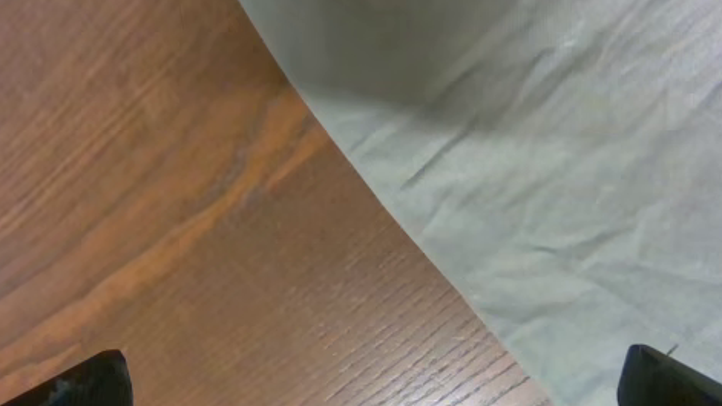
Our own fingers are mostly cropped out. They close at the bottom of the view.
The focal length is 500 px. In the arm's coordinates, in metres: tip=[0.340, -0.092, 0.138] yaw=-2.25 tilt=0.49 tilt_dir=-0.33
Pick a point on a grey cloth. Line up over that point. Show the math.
Grey cloth: pixel (584, 92)
Going straight down, the gripper lands at: (427, 288)
Offset right in the image ≈ 0.068 m
Offset up in the image ≈ 0.087 m
Image right, in the arm's axes = (cos(yaw), sin(yaw)) = (cos(-2.25), sin(-2.25)) = (-0.628, -0.778)
Image up, in the arm's axes = (-sin(yaw), cos(yaw)) = (0.778, -0.628)
Move = offset right * image right + offset up * image up = 0.068 * (-0.628, -0.778) + 0.087 * (0.778, -0.628) = (0.025, -0.108) m
New position = tip + move = (0.340, -0.092) + (0.025, -0.108) = (0.365, -0.200) m
Distance to move = sqrt(0.025^2 + (-0.108)^2) = 0.111 m
Already lined up (within 0.02 m)? 0.111 >= 0.02, so no
